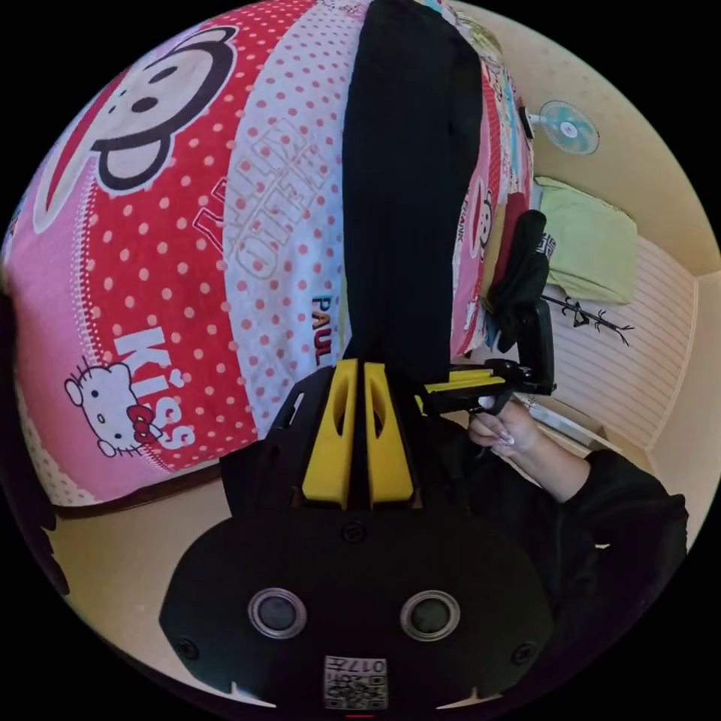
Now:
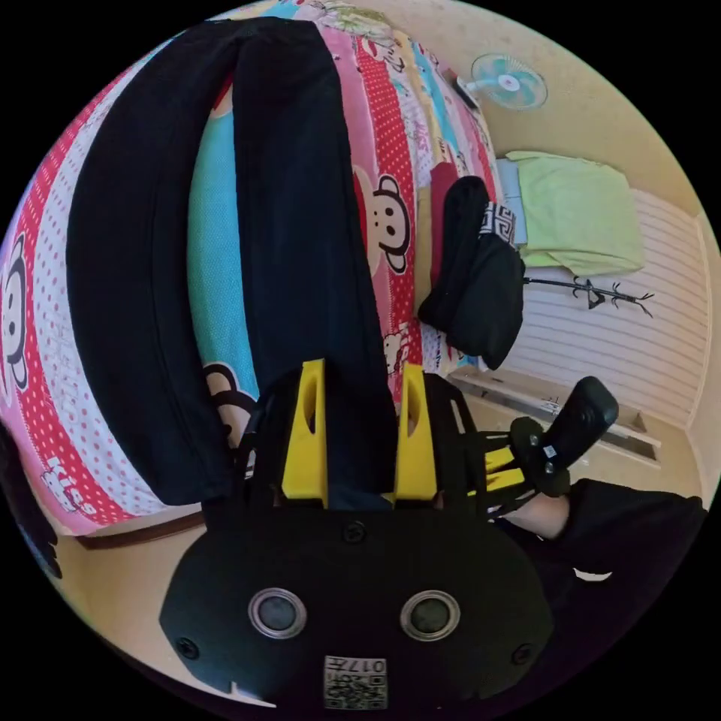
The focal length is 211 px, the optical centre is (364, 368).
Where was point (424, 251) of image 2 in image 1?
[493, 252]
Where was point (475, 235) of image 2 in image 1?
[532, 252]
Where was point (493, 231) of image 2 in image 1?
[544, 253]
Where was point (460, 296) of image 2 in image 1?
[514, 292]
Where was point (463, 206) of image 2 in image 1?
[529, 229]
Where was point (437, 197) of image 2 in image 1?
[511, 216]
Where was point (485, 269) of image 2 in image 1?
[533, 278]
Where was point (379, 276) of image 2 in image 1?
[474, 261]
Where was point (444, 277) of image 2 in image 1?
[508, 275]
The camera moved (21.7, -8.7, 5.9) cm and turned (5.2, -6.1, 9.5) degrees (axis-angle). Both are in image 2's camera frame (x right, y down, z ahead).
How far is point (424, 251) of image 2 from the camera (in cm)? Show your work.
In image 1: (493, 252)
Lens distortion: too large to triangulate
Depth: about 37.7 cm
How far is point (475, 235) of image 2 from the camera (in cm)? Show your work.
In image 1: (532, 252)
Lens distortion: too large to triangulate
Depth: about 31.1 cm
